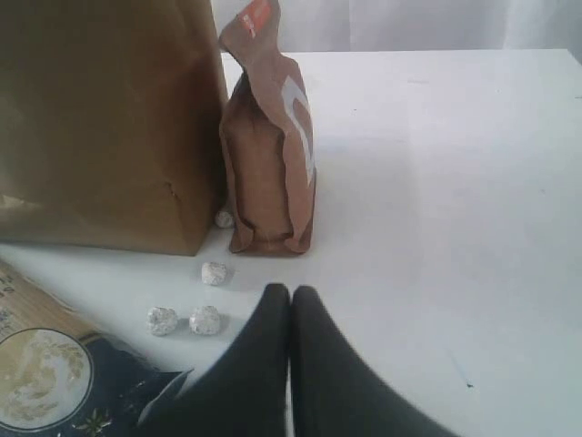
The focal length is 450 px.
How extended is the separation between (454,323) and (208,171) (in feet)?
0.775

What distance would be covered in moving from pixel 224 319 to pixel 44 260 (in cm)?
18.6

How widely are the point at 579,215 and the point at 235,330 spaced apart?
0.300 m

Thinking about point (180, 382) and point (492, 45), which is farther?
point (492, 45)

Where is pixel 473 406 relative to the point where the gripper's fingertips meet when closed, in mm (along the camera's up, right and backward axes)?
(-88, 106, -141)

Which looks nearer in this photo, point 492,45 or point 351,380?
point 351,380

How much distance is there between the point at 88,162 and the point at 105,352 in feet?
0.427

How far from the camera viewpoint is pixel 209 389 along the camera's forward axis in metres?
0.069

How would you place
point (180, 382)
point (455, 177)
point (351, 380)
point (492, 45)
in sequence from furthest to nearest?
point (492, 45), point (455, 177), point (180, 382), point (351, 380)

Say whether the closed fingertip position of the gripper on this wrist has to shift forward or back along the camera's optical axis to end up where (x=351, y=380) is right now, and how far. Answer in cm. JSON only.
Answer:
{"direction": "back", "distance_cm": 4.6}

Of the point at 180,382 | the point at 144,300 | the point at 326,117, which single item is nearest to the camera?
the point at 180,382

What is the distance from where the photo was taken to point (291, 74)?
0.340 meters

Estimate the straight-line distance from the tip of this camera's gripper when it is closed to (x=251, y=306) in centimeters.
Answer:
22.1

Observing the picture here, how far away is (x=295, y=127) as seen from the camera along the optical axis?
296mm

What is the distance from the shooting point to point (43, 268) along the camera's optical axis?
0.390 metres

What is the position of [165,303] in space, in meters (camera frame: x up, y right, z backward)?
(-0.081, -0.096, -0.344)

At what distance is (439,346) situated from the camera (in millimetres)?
295

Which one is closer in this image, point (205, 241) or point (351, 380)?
point (351, 380)

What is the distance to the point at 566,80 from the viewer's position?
23.07 inches

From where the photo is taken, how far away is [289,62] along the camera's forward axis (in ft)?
1.143

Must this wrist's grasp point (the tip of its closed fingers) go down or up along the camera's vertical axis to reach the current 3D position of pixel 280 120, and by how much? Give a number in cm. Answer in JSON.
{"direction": "up", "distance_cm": 8.1}

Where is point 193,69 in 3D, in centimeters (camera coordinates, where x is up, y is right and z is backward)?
(9.8, -7.4, -34.4)

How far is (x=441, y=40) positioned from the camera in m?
0.781

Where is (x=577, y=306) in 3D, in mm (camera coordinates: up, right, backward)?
(-74, 197, -309)

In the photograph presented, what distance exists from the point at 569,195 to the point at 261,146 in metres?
0.290

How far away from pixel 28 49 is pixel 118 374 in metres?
0.200

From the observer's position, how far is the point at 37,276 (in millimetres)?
382
